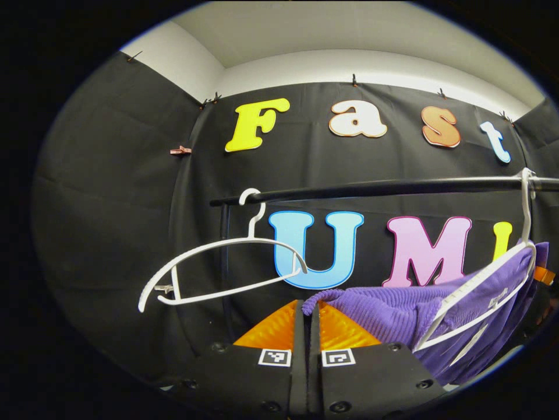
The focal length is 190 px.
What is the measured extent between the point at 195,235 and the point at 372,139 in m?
0.853

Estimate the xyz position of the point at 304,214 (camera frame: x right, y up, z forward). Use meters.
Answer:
(0.083, -0.019, 0.621)

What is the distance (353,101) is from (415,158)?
1.294ft

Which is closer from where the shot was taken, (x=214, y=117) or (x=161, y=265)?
(x=161, y=265)

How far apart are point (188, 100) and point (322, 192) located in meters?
1.063

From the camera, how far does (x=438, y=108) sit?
49.8 centimetres

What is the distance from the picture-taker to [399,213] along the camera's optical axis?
1.728 ft

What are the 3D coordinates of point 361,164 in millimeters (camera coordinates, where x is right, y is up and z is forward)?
(286, 186, 598)

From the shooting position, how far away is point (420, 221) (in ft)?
1.620

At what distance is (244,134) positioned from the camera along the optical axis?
757mm

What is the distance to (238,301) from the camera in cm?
65.9

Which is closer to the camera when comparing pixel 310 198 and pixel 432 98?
pixel 310 198

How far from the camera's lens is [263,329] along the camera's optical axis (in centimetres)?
9.1

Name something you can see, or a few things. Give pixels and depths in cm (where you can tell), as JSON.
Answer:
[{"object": "black upright post", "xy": [225, 262], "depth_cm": 37.0}, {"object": "black rail", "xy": [401, 188], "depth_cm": 15.9}, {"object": "white hanger", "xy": [482, 297]}, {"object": "purple ribbed garment", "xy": [401, 312]}]

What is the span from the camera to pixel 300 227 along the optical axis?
0.619 meters

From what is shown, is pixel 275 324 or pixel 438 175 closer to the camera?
pixel 275 324

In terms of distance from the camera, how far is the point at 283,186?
67.1cm

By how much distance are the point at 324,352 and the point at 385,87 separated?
1.046 metres
